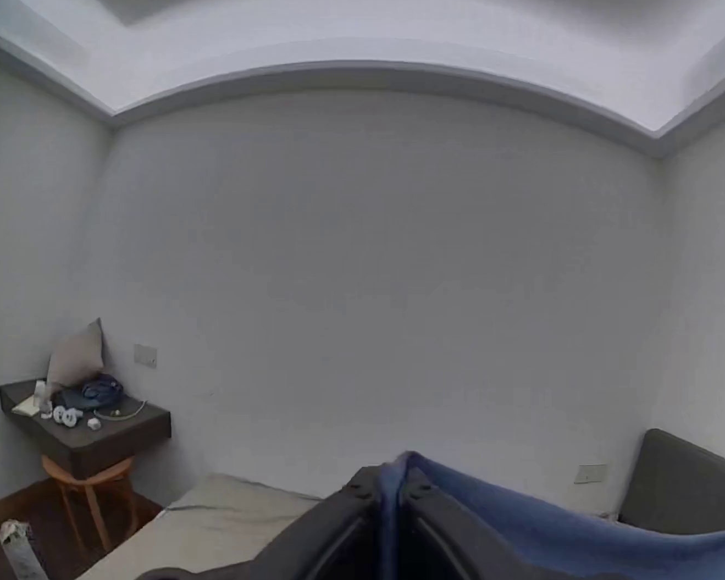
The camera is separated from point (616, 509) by 0.893 metres.
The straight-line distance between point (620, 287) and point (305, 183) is 1.411 metres.
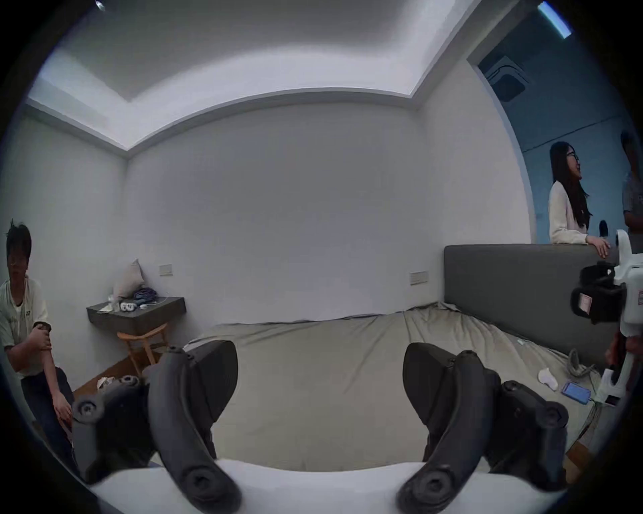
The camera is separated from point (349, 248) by 1.400 metres.
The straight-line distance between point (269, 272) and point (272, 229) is 0.320 metres.
